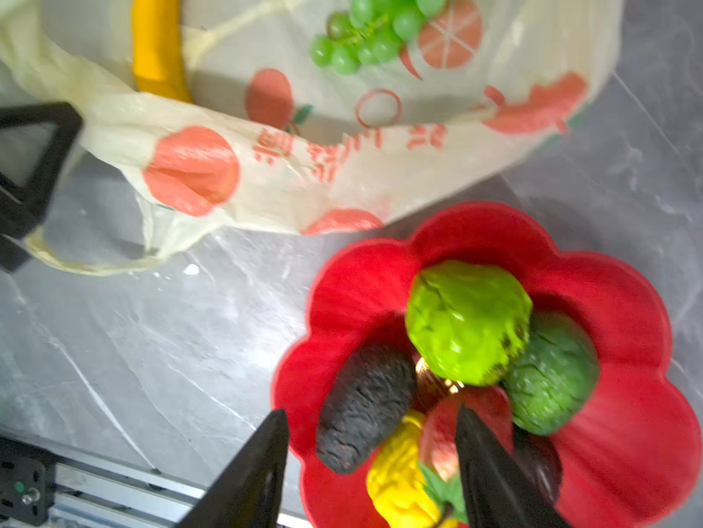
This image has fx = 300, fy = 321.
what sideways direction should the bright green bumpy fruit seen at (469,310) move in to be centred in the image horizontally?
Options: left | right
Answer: left
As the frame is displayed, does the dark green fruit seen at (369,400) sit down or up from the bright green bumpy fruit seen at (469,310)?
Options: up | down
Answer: down
